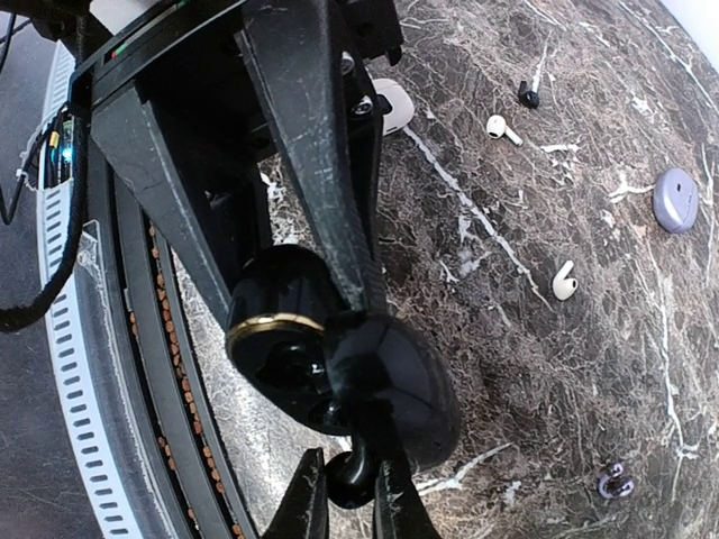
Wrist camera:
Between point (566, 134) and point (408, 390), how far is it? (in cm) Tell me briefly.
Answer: Around 31.3 cm, point to point.
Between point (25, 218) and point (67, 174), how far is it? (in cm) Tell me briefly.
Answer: Around 5.9 cm, point to point.
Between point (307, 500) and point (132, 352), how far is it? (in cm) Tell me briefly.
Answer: Around 22.8 cm, point to point.
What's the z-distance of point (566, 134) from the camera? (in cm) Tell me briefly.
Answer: Roughly 28.0 cm.
